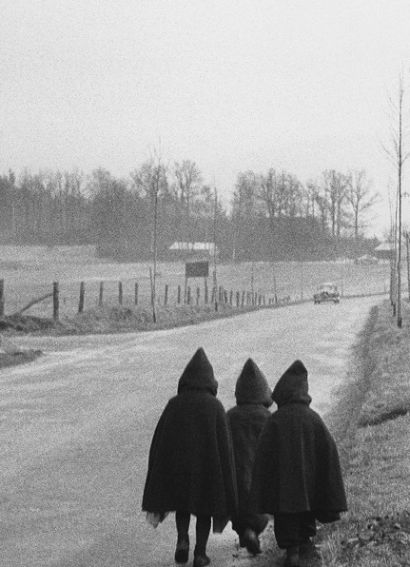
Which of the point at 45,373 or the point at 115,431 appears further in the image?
the point at 45,373

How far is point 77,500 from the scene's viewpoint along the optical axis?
33.6ft

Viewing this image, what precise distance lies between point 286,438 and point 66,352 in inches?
847

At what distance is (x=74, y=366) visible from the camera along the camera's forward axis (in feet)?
80.2

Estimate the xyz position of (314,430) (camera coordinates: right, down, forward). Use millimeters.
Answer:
(823, 1106, 7887)

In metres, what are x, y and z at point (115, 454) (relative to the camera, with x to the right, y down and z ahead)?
(-1.10, 2.09, 12.90)

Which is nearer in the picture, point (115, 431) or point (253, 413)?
point (253, 413)

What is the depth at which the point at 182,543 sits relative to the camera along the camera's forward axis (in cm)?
807

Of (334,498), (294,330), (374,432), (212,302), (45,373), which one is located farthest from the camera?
(212,302)

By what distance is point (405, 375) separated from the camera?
66.1 feet

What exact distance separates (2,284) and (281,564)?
3026 centimetres

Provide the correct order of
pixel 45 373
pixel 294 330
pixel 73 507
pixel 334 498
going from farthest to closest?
pixel 294 330
pixel 45 373
pixel 73 507
pixel 334 498

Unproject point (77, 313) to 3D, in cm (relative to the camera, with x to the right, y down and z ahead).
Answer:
(-511, 120, 4217)

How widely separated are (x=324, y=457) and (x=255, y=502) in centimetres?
62

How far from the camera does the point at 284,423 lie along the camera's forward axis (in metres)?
7.85

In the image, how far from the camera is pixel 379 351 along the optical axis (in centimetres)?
2745

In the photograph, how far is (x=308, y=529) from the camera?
805 cm

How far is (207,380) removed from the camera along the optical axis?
8.13m

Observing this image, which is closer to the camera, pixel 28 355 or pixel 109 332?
pixel 28 355

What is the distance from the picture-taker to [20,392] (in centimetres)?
1930

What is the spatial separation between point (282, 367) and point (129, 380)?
3799mm

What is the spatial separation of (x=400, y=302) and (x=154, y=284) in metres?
13.3

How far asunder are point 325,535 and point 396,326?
28.8 meters
